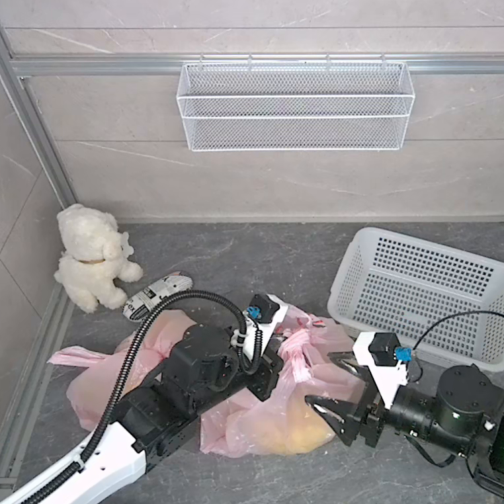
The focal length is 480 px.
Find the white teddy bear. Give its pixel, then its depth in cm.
(93, 266), 99.7 cm
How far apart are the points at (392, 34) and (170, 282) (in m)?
0.677
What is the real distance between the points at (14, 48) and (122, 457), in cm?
82.4
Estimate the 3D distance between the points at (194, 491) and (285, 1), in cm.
87.2
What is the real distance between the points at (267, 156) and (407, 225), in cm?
39.5
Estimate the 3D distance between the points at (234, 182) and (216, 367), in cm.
68.0
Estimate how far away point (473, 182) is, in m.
1.182
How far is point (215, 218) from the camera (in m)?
1.262
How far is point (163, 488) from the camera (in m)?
0.829
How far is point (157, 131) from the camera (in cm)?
106.8
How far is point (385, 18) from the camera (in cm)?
87.9
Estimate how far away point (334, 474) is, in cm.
84.4
